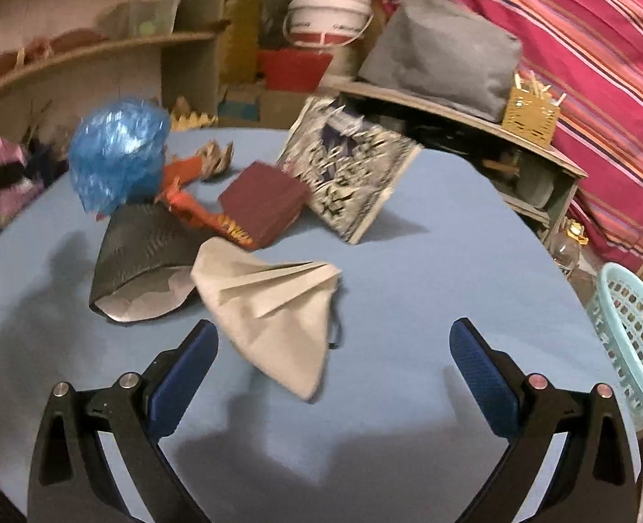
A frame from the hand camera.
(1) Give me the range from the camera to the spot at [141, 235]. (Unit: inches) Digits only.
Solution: 6.0
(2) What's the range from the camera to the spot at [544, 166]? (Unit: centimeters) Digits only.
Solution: 60.6
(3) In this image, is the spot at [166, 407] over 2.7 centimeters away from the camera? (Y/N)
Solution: Y
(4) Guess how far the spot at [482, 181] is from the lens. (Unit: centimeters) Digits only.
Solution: 38.9
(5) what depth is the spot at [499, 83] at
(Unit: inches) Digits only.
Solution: 21.4
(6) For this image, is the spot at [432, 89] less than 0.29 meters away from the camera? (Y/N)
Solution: N
